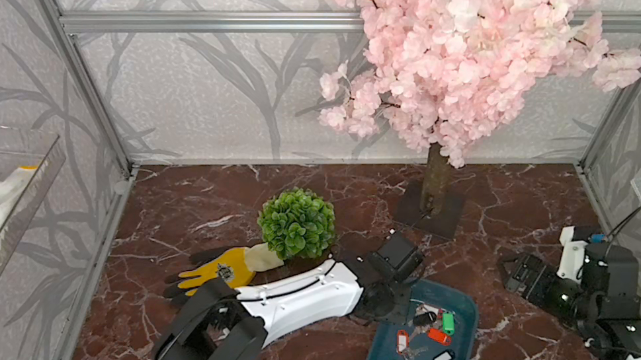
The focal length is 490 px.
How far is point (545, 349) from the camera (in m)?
0.923
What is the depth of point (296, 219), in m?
0.937
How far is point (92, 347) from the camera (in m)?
0.927
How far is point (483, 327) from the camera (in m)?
0.951
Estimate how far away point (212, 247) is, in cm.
106.9
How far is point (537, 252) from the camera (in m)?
1.066
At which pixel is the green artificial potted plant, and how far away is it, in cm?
(298, 222), 93.5 cm
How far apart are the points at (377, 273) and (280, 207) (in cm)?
34.5
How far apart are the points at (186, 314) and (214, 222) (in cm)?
60.7
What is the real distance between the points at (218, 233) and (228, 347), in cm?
63.3
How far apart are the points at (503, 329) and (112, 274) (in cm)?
80.7
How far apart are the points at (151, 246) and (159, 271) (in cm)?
7.7
